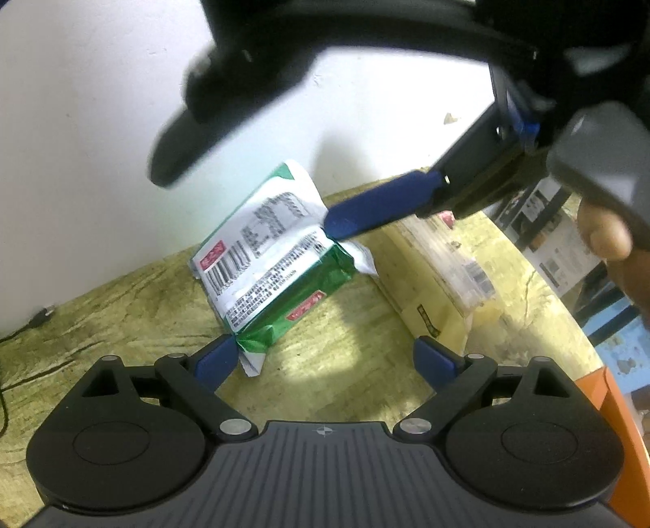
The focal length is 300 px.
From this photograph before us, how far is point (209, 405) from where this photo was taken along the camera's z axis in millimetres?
69

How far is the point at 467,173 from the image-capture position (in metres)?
0.11

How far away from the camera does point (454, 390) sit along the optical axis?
75 mm

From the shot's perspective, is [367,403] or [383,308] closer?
[367,403]

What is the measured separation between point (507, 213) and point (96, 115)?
0.82 meters

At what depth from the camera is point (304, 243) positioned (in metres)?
0.14

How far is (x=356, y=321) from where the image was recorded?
19.5cm

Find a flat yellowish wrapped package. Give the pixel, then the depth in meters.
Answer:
(439,276), 0.168 meters

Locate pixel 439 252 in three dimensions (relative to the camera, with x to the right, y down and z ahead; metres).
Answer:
(0.070, -0.009, 0.178)

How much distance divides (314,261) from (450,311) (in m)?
0.09

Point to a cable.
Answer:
(37, 321)

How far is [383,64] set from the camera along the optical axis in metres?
0.17

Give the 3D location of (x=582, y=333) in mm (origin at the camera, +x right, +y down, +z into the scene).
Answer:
(265, 69, 225)

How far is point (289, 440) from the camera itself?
0.06 metres

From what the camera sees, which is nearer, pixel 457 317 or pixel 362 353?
pixel 457 317

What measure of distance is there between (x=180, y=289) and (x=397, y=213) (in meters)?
0.14

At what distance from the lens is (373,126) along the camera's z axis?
0.22 metres

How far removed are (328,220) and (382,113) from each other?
0.13m

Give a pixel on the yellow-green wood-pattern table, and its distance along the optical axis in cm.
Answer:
(122, 309), 16.6 cm

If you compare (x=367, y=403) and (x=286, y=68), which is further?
(x=367, y=403)
